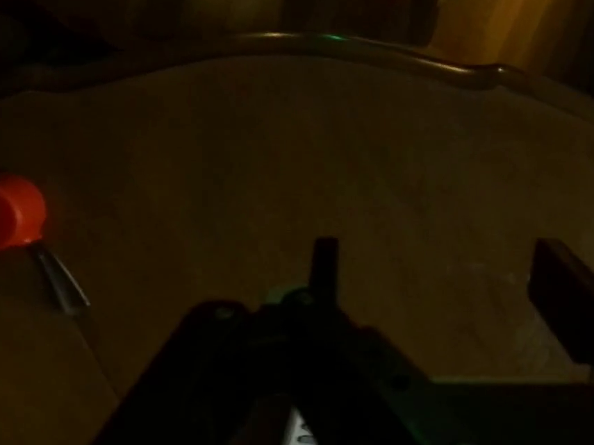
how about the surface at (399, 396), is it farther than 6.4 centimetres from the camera yep
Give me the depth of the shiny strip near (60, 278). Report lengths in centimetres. approximately 41.6 centimetres
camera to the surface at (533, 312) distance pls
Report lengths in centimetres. approximately 40.3 centimetres
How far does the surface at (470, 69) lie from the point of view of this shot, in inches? approximately 14.2 inches
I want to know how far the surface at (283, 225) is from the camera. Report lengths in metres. approximately 0.400 metres
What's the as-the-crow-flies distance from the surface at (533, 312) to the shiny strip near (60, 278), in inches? approximately 14.9 inches
